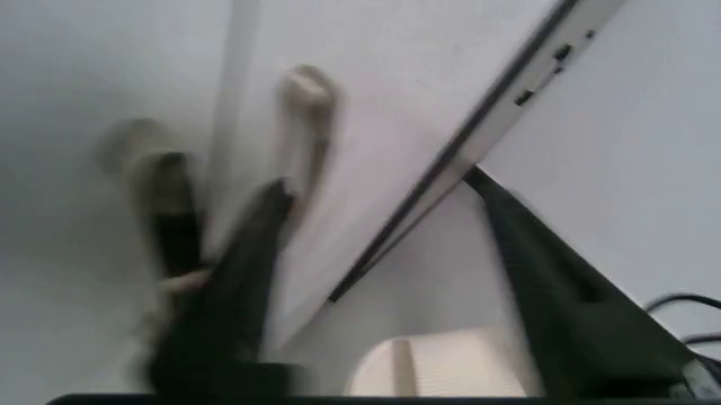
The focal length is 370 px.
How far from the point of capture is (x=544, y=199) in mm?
1234

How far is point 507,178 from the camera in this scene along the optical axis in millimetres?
1271

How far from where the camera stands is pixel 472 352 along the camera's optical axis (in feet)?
0.972

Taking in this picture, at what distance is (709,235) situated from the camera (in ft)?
3.236

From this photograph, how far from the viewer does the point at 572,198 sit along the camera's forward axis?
1.170 m

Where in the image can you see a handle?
[301,107]

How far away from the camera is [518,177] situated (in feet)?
4.096

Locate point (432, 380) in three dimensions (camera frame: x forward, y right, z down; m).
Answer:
(0.272, 0.056, 0.130)

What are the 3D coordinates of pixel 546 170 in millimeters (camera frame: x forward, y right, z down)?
(1180, 618, -119)

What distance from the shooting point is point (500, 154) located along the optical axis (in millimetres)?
1246

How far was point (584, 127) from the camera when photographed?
1.049m
